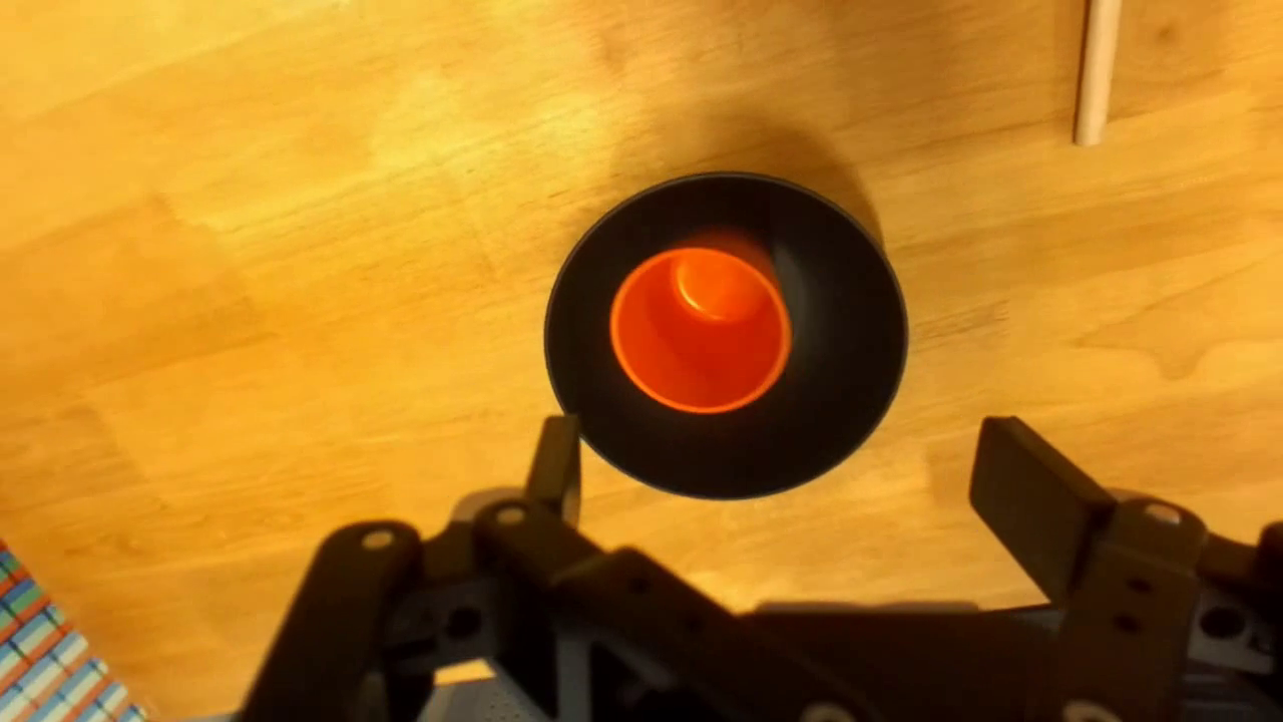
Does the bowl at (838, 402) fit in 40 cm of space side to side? yep
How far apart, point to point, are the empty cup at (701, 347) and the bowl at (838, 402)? 7.8 cm
